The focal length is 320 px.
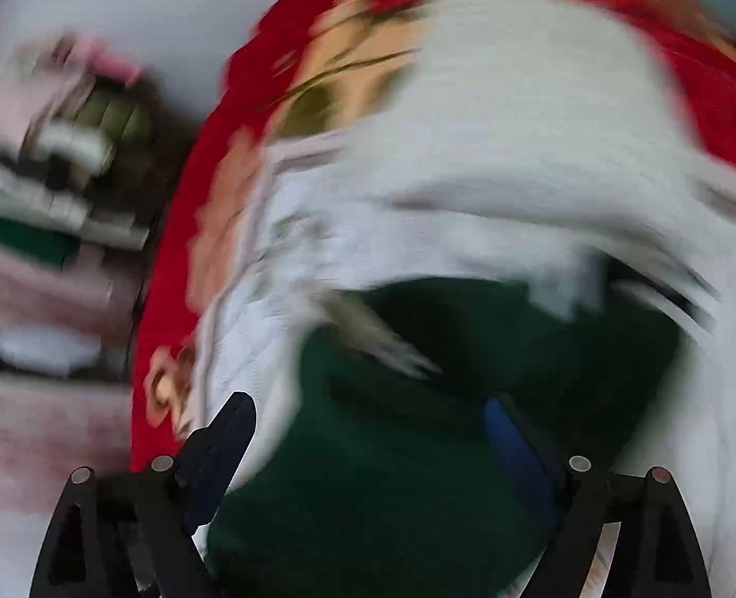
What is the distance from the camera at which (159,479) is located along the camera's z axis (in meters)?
0.059

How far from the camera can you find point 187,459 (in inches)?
2.73

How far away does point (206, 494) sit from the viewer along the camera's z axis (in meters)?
0.068

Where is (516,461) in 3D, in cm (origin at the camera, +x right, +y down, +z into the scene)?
(4.6, 5.1, 8.3)

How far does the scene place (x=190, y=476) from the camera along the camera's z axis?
6.4cm

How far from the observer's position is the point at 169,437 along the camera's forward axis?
21.75 inches

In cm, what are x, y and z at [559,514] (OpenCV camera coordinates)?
(4.8, 5.3, 5.5)

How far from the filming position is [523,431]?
0.083 m

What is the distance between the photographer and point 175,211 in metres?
0.701

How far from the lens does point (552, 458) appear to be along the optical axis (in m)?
0.070

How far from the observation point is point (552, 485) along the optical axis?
0.062 m

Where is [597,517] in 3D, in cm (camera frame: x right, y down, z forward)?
(5.1, 4.9, 4.5)
